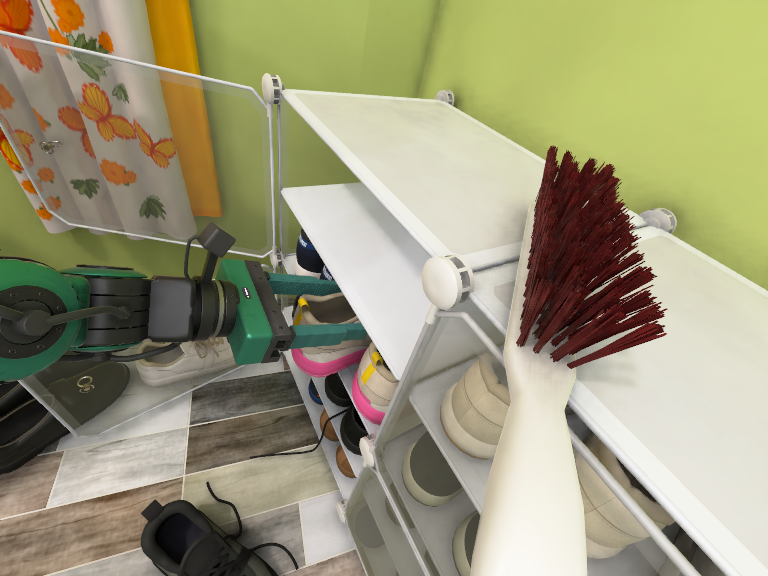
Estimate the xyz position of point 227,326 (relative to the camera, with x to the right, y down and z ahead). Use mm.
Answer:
(-165, 41, 349)

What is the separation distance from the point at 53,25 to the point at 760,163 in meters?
0.892

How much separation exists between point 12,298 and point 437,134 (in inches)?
18.50

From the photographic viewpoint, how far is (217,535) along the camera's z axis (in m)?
0.534

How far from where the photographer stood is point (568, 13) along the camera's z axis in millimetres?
451

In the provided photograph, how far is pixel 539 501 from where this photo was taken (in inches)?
4.71

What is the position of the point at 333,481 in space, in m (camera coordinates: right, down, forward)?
(-0.111, 0.425, 0.726)

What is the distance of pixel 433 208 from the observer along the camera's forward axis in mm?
314

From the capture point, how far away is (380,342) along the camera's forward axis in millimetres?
388

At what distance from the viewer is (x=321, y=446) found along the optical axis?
0.773 meters

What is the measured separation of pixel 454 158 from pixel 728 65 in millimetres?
283

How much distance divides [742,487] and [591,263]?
0.432 feet

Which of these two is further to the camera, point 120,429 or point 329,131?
point 120,429

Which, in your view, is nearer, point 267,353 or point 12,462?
point 267,353

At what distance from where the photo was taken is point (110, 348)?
0.283m

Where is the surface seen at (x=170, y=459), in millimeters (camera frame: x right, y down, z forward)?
(-449, 360, 695)

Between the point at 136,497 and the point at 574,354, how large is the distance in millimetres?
825

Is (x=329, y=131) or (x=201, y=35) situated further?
(x=201, y=35)

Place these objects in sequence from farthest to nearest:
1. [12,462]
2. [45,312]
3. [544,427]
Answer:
[12,462] > [45,312] > [544,427]

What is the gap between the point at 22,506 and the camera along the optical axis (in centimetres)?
59.8

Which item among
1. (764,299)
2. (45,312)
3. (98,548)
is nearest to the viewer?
(45,312)

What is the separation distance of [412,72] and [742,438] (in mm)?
762

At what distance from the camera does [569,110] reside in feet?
1.565
